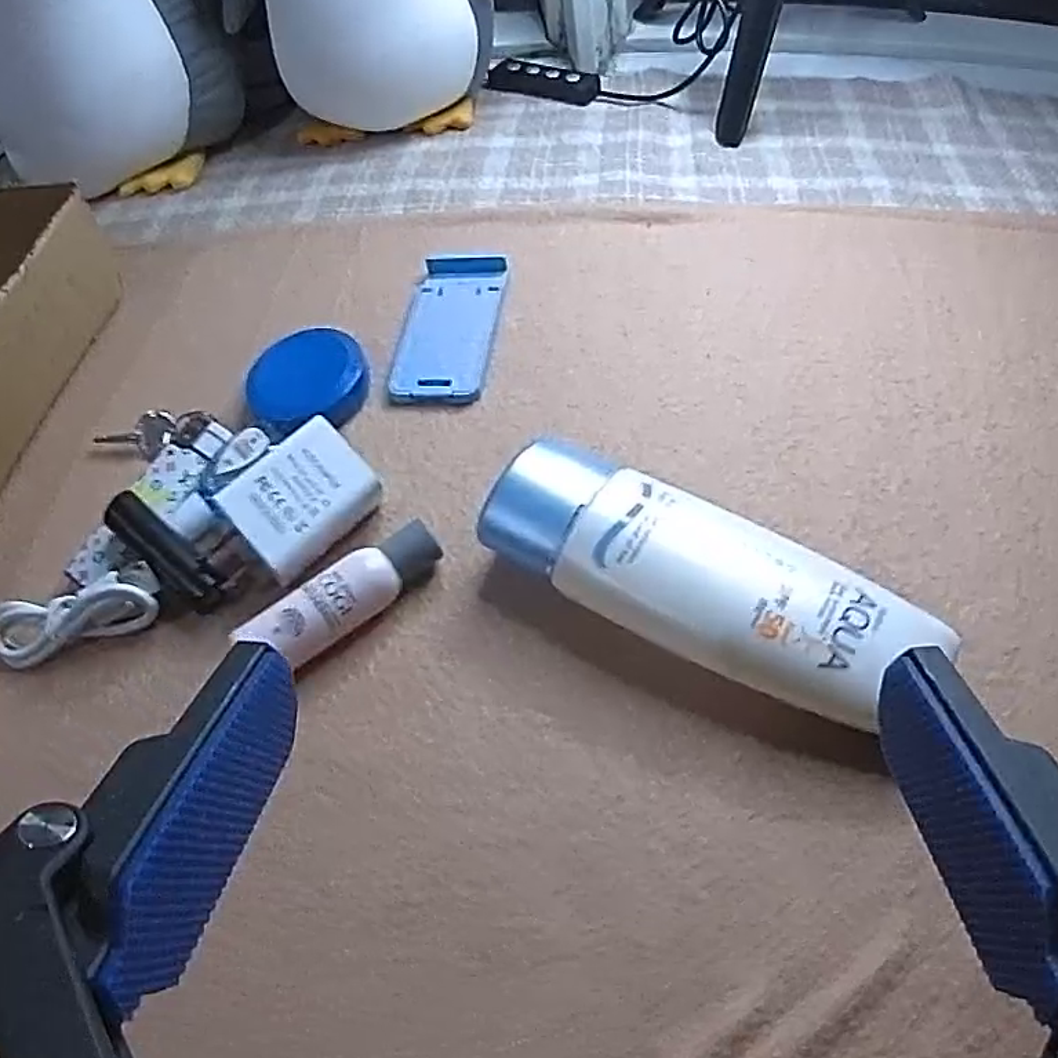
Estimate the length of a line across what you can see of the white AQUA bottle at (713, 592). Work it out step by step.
True span ≈ 4.3 cm
Opposite edges: (681, 660), (748, 521)
Span in the image = √((748 − 681)² + (660 − 521)²) = 154 px
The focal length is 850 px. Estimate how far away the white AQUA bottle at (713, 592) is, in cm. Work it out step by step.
Depth = focal length × true span / span in the image = 850 × 4.3 / 154 = 23.7 cm
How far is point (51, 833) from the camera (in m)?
0.066
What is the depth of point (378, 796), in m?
0.218
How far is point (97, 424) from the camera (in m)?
0.323
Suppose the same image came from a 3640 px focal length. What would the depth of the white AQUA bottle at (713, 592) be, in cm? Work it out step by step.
Depth = focal length × true span / span in the image = 3640 × 4.3 / 154 = 101.6 cm
